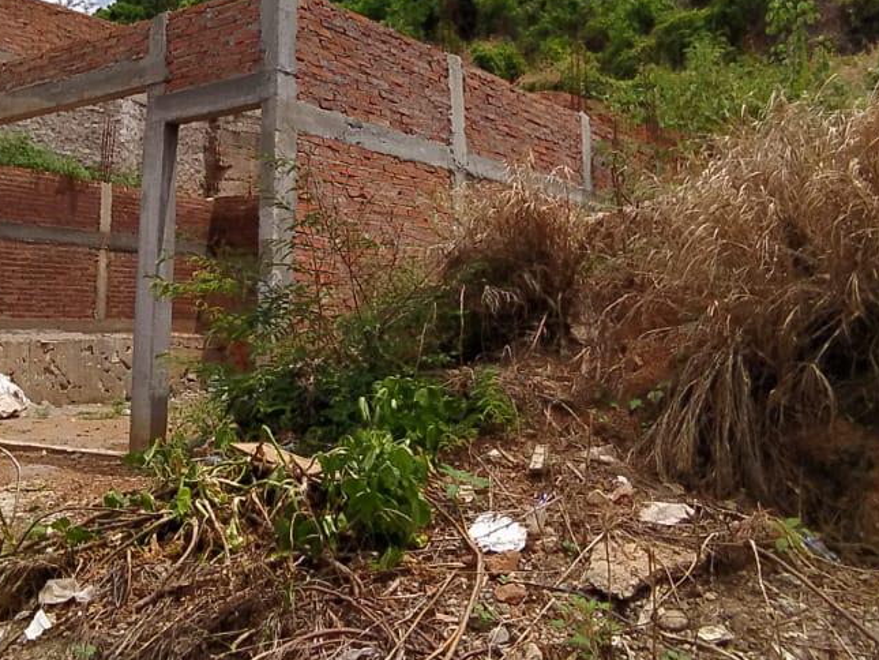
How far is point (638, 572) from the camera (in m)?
3.25
